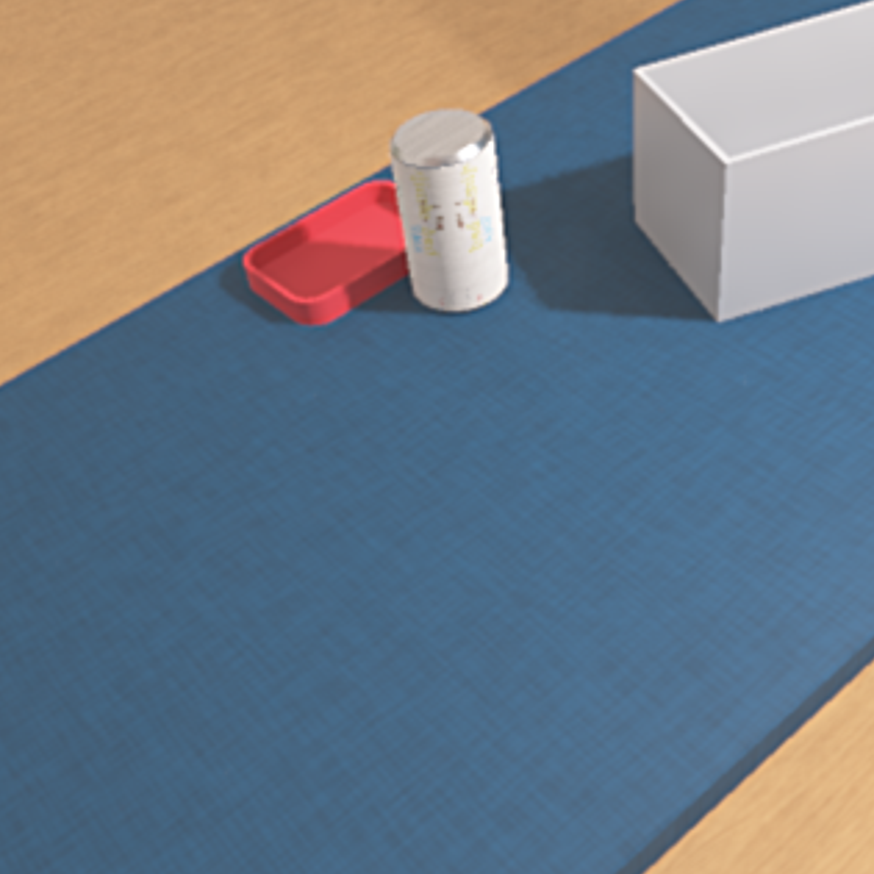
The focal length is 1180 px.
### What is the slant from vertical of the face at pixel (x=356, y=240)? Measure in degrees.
90

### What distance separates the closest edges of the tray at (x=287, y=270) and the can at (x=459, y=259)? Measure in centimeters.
0.8

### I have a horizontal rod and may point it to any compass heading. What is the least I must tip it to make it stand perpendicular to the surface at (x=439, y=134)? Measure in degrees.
90

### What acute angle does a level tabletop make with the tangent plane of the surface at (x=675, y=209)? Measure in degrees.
90

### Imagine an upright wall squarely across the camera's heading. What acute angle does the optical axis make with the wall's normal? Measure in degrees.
44

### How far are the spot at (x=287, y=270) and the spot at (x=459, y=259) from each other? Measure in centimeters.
15.6

